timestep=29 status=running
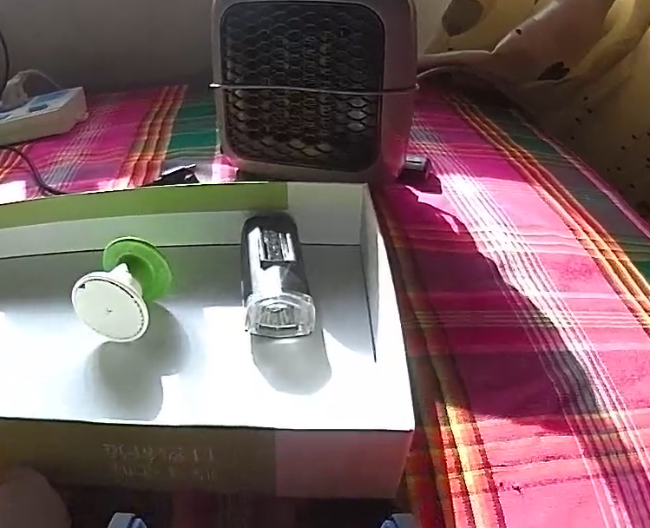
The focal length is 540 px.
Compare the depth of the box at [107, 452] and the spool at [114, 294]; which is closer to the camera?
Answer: box
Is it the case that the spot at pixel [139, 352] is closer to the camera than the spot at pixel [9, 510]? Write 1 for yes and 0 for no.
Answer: 0
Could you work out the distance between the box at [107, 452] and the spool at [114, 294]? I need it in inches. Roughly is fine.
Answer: 3
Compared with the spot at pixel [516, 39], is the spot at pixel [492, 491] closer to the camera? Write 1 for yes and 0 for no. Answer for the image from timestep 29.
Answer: 1
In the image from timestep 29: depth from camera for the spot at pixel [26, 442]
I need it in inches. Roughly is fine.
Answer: 5
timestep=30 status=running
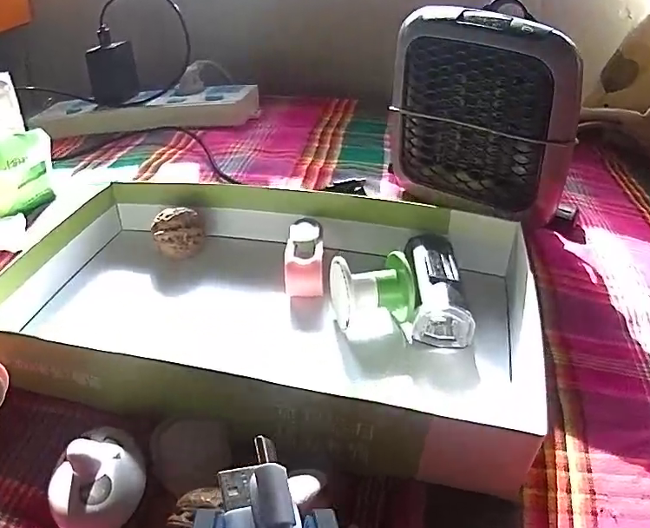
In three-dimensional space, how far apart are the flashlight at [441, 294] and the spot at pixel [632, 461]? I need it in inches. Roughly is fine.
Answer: 4
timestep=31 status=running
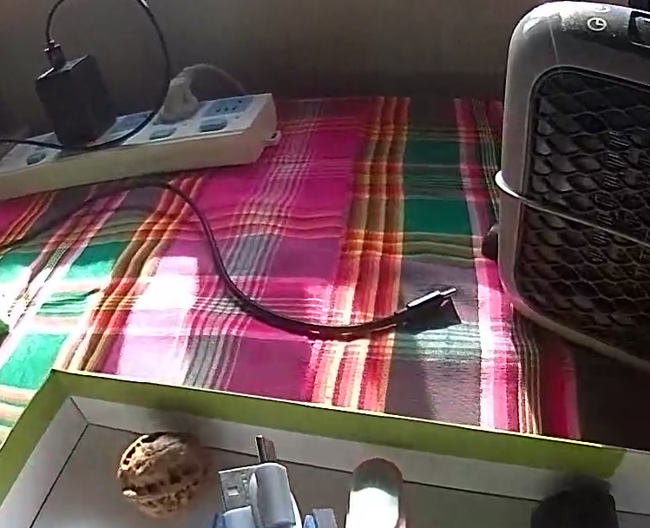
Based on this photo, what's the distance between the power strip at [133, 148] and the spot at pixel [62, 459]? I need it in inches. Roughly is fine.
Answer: 10
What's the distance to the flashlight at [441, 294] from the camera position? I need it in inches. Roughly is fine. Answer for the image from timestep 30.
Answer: 9
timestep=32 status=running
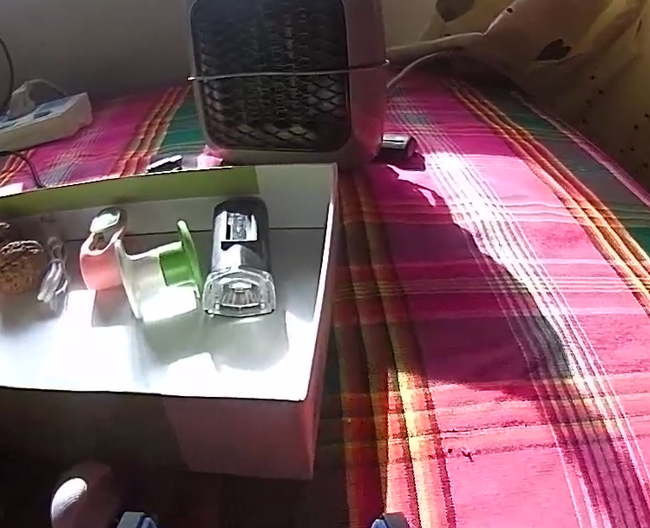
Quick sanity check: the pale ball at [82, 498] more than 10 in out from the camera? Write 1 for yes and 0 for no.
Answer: 0
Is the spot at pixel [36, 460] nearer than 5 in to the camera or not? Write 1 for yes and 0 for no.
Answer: 0
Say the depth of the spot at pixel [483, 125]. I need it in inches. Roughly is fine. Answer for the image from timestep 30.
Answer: 12
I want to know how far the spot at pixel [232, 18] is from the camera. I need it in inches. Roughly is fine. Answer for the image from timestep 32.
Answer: 11
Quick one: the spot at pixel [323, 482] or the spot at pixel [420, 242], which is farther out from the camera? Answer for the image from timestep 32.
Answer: spot at pixel [420, 242]
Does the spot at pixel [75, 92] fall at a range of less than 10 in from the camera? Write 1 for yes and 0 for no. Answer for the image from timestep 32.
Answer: 0
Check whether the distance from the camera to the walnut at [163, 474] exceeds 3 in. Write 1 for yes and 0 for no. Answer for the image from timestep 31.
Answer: 1
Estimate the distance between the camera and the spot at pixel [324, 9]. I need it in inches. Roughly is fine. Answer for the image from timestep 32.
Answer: 10
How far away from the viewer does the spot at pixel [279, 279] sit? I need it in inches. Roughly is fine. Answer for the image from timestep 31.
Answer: 10
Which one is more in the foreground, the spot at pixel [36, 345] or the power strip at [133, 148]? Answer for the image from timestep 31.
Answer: spot at pixel [36, 345]
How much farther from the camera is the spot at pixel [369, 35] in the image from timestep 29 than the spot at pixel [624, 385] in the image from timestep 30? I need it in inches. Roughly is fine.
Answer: 2
